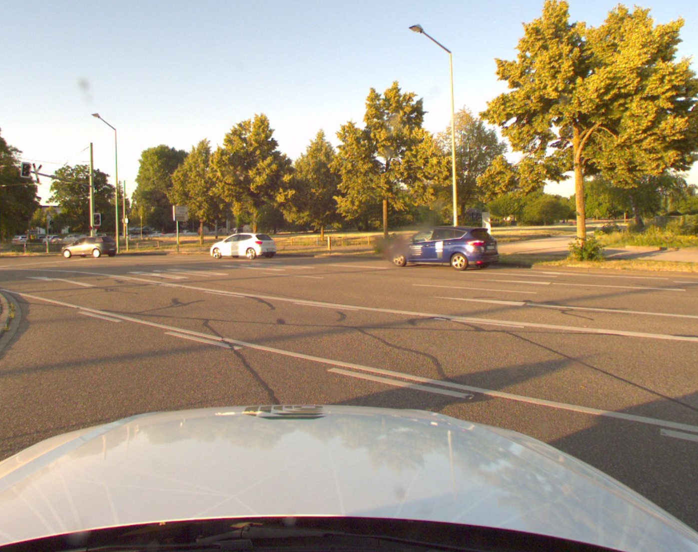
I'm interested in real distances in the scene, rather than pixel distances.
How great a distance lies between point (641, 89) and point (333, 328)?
15414mm

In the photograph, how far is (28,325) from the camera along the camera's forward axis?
7.31 meters

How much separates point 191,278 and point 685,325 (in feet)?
40.3

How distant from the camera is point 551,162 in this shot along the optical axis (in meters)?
21.3

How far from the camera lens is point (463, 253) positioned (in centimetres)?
1825

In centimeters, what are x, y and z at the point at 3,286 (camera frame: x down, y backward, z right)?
(38, -1293, -1011)

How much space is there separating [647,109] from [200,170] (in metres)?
34.8

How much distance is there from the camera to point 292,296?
36.3ft

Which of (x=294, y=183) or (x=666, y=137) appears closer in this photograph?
(x=666, y=137)

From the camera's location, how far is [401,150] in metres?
26.1

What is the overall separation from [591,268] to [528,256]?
553 centimetres

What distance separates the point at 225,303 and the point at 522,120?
56.7ft

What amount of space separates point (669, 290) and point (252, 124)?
1054 inches

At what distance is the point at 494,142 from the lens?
32.7m

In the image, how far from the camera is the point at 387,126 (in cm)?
2610

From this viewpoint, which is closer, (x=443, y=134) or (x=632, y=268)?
(x=632, y=268)

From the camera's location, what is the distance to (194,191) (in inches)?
1630

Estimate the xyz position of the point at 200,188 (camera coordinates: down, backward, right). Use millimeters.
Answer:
(-7754, -41712, -13586)

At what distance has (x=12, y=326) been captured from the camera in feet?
23.4

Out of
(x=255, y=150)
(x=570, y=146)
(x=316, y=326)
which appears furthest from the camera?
(x=255, y=150)

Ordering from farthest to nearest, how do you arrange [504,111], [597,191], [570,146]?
[597,191] → [570,146] → [504,111]

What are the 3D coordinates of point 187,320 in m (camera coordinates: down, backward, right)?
(0.75, -8.05, -2.78)

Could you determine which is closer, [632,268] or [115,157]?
[632,268]
